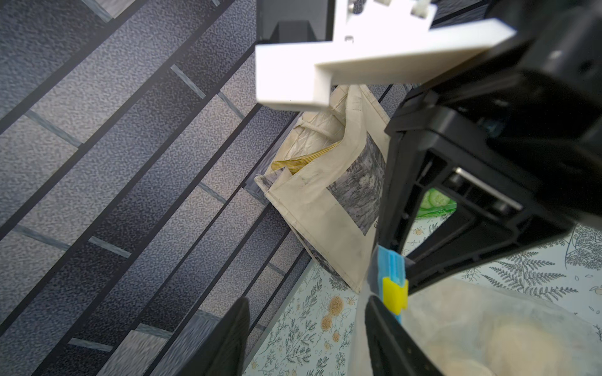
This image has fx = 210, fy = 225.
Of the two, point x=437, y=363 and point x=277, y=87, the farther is point x=437, y=363.
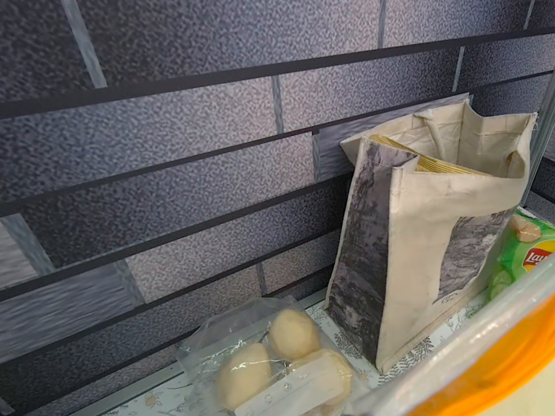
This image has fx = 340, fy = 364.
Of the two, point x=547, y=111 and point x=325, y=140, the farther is point x=547, y=111.
